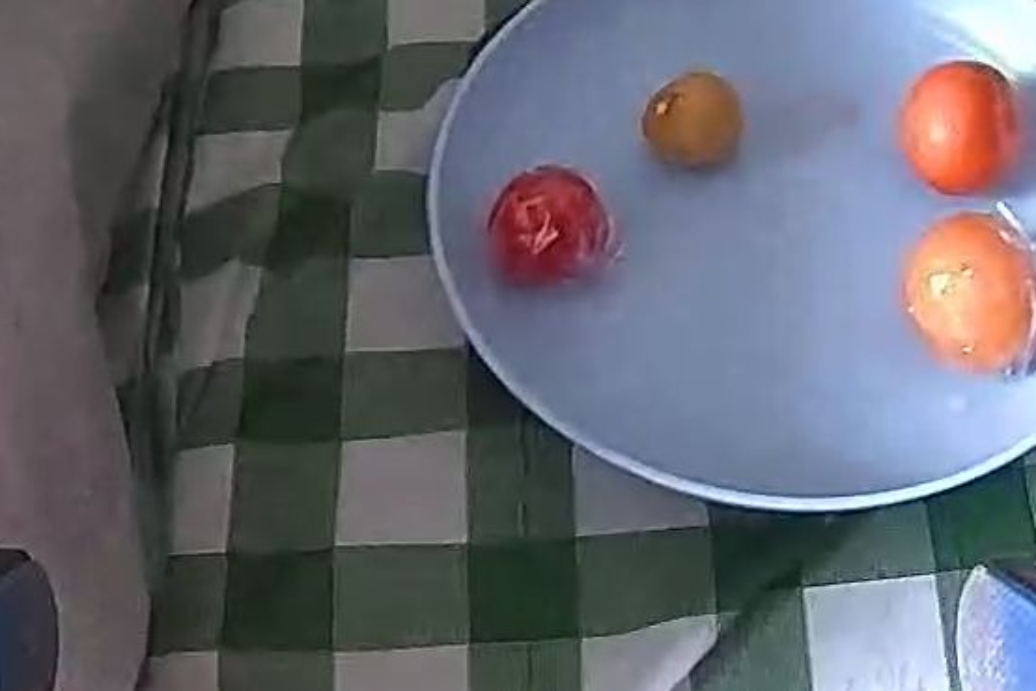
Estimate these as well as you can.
To get the light blue plate at [747, 363] out of the picture by the shortest sideways route, do I slide it right or left?
right

Which would be less likely to stick out past the edges of a small coaster if placed on it, the red fruit at [551, 219] or the light blue plate at [747, 363]?
the red fruit

Does dragging the light blue plate at [747, 363] leftward take it away from the middle of the image?
no

